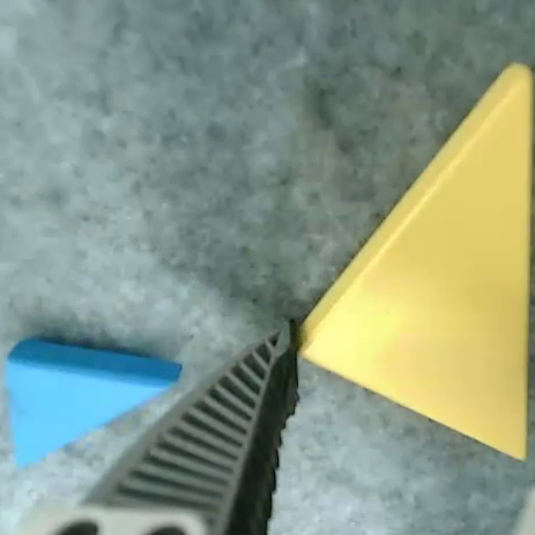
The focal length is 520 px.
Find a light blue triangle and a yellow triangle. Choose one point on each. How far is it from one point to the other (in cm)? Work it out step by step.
Light blue triangle: at (71, 387), depth ≈ 10.2 cm
Yellow triangle: at (446, 301), depth ≈ 10.2 cm
Difference across the image ≈ 7.5 cm
Depth difference = 10.2 − 10.2 = 0.0 cm
Distance = √(difference across the image² + depth difference²) = √(7.5² + 0.0²) = 7.5 cm
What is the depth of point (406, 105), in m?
0.088
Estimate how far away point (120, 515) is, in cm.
6.9
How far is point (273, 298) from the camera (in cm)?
10.8
